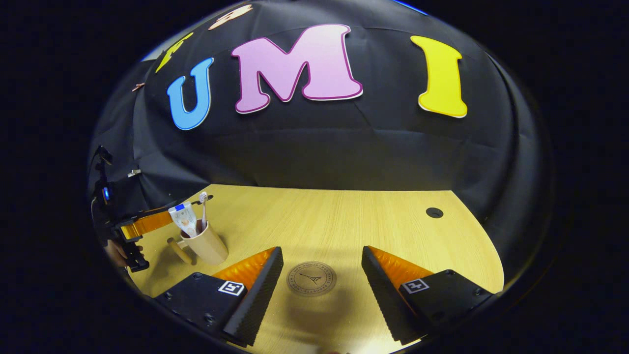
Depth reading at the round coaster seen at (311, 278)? 24.1 cm
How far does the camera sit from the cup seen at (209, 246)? 24.2 cm
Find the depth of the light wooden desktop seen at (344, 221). 39.4 cm
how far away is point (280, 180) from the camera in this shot 57.5 cm
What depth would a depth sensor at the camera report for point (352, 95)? 33.5 cm
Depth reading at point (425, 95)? 27.8 cm
